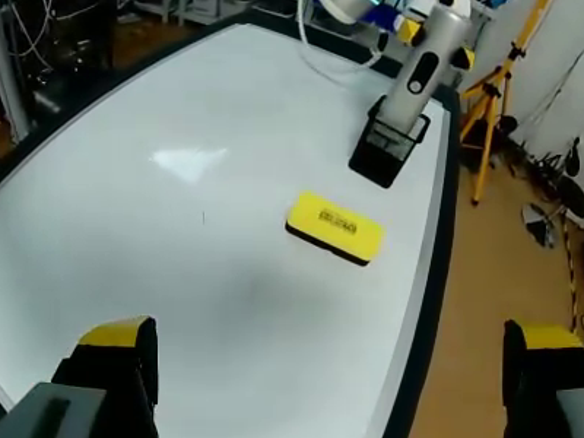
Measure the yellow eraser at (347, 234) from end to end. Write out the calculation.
True size: about 10.7 cm
Edge pixels: (292, 209), (378, 249)
Apparent size = sqrt((378 - 292)^2 + (249 - 209)^2) = 95 px
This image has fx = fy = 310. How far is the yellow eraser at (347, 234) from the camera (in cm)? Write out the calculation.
Depth = focal length * true size / apparent size = 310 * 10.7 / 95 = 34.9 cm
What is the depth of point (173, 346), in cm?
23.6
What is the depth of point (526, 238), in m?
1.692
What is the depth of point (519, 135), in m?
2.280
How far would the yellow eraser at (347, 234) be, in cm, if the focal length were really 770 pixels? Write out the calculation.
Depth = focal length * true size / apparent size = 770 * 10.7 / 95 = 86.7 cm
